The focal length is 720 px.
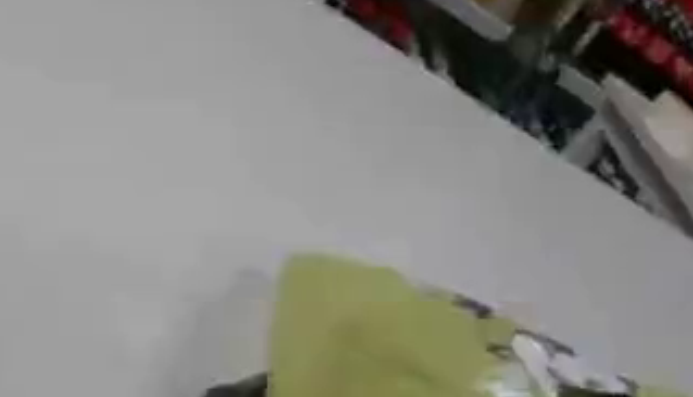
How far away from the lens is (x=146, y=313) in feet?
0.752

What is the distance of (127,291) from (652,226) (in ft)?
1.792

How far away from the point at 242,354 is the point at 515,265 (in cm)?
22.4

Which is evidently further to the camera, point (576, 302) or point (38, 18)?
point (576, 302)

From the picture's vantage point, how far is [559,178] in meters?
0.595

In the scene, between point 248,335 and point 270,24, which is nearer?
point 248,335

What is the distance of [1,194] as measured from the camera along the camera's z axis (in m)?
0.233

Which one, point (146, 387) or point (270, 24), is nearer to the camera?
point (146, 387)

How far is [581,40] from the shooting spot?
1256mm

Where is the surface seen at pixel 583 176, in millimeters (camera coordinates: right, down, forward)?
(212, -19, 633)

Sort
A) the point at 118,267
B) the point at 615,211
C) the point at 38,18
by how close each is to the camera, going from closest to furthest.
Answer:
the point at 118,267 → the point at 38,18 → the point at 615,211

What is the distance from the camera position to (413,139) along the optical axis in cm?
46.7

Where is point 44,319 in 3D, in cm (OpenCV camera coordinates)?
(-8.6, 3.5, 20.5)

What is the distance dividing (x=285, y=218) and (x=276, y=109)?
92mm

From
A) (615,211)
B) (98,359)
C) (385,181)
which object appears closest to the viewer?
(98,359)

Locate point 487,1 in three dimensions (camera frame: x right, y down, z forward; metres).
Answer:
(0.260, -0.360, 1.314)

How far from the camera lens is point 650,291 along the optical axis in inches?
20.34

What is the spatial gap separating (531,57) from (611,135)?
203 millimetres

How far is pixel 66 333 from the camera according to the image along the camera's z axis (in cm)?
20.7

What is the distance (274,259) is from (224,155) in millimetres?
63

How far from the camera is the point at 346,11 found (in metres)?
1.326

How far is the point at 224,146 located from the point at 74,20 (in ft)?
0.295

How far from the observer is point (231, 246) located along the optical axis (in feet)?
0.920
